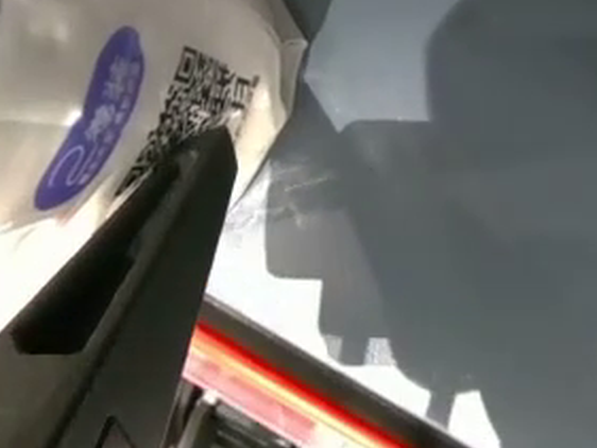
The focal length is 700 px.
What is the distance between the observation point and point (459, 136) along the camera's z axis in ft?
0.517

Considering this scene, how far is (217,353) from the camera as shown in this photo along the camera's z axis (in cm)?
17.8

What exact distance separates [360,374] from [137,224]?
0.087 metres

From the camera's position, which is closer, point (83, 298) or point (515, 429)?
point (83, 298)

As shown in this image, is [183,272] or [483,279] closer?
[183,272]

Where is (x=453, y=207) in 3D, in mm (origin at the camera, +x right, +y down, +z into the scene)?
(37, -4, 160)

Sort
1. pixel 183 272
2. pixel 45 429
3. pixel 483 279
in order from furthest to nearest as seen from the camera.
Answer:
pixel 483 279 → pixel 183 272 → pixel 45 429

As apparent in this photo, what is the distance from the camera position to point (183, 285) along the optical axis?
10.8cm

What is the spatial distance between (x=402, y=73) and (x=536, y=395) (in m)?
0.083

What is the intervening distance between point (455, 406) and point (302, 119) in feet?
0.257

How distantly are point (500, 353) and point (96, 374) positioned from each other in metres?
0.106

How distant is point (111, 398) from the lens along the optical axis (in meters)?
0.086

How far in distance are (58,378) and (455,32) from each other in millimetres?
113

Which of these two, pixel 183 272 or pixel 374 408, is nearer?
pixel 183 272

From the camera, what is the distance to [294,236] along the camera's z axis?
17.2 centimetres

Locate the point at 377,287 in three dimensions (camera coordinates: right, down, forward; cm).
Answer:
(1.9, 1.5, 16.7)

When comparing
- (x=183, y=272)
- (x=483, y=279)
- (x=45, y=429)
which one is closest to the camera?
(x=45, y=429)

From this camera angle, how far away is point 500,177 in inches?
6.15

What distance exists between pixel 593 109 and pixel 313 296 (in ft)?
0.264

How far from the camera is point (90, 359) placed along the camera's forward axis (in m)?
0.084

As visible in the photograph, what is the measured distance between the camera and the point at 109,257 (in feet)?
0.320

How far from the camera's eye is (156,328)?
98 mm

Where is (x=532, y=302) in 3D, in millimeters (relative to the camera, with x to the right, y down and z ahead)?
(55, 19, 158)
